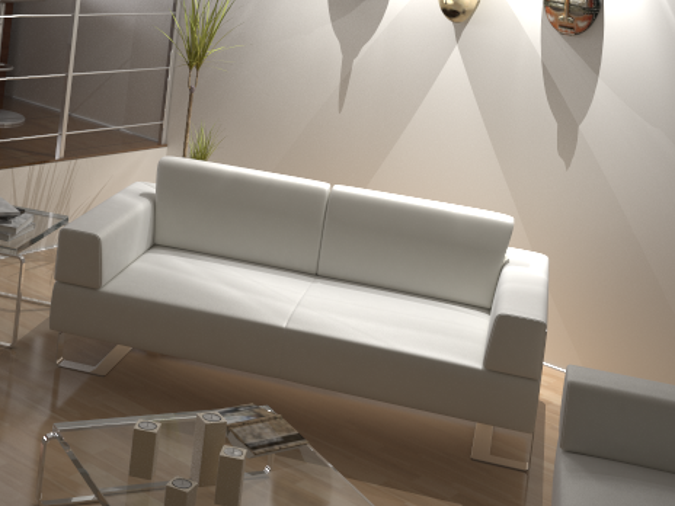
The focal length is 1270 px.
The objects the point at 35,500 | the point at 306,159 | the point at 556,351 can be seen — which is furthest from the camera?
the point at 306,159

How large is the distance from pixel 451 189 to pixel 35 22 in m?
2.91

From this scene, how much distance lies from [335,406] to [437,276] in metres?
0.63

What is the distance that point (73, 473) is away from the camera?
4294mm

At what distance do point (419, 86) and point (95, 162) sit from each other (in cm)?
173

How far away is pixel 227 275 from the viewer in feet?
16.7

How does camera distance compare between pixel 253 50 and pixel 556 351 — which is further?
pixel 253 50

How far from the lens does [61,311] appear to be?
15.9 ft

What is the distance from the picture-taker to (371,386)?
4705 mm

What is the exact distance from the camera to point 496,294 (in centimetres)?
492

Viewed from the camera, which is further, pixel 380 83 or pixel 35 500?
pixel 380 83

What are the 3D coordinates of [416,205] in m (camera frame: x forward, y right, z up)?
(5.23, 0.31, 0.19)

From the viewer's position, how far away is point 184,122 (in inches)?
270

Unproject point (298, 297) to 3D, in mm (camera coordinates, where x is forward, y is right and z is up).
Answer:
(4987, -148, -159)

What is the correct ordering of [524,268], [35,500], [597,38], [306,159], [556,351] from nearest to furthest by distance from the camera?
1. [35,500]
2. [524,268]
3. [597,38]
4. [556,351]
5. [306,159]

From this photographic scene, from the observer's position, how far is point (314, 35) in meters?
6.29

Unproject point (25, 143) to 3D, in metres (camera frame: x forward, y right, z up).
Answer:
(6.53, -1.60, 0.54)

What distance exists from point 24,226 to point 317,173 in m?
1.70

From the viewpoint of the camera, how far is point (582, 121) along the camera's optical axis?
18.3 feet

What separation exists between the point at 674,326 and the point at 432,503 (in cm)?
156

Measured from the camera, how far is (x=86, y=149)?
259 inches

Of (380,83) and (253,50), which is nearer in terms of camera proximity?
(380,83)

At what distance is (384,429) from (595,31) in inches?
73.7
